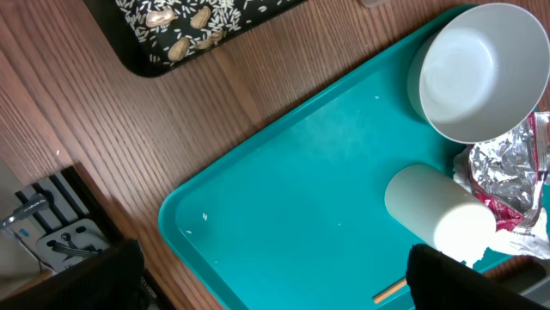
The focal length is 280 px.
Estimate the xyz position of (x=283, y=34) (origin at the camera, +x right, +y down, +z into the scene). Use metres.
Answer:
(0.007, -0.119, 0.273)

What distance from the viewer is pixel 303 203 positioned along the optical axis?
0.321 meters

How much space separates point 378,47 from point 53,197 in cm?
36.5

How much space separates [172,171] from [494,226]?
315mm

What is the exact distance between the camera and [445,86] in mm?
290

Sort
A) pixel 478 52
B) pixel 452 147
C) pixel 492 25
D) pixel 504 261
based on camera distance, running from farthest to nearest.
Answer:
pixel 504 261, pixel 452 147, pixel 478 52, pixel 492 25

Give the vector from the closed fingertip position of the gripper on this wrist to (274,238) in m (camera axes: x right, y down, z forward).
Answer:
(-0.001, 0.065, 0.236)

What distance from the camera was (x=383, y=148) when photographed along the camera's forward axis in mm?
309

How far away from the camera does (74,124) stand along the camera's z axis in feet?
0.931

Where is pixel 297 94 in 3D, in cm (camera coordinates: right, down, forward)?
(2.2, -6.3, 28.9)

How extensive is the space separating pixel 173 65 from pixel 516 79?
1.090 feet

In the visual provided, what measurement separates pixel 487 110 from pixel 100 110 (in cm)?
39.7

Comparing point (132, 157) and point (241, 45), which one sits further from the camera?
point (132, 157)

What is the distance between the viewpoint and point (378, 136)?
30.5cm

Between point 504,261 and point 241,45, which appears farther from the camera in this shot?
point 504,261

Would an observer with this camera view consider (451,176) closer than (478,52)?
No

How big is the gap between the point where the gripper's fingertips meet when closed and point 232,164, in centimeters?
21.4

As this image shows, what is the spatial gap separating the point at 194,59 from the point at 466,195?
284mm

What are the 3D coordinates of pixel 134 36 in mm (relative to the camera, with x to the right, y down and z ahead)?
(-134, -112, 261)

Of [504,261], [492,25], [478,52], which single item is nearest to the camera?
[492,25]

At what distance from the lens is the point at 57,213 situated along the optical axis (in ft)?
0.947

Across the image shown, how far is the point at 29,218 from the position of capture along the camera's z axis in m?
0.286

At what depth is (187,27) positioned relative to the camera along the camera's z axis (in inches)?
10.29

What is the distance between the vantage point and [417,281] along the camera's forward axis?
3.54 inches

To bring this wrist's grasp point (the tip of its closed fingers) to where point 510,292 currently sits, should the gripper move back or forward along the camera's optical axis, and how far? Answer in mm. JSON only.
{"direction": "back", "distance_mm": 33}

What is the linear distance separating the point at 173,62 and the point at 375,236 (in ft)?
0.980

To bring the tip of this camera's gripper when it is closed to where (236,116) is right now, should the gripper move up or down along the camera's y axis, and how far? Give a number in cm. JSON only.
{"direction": "up", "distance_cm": 7.4}
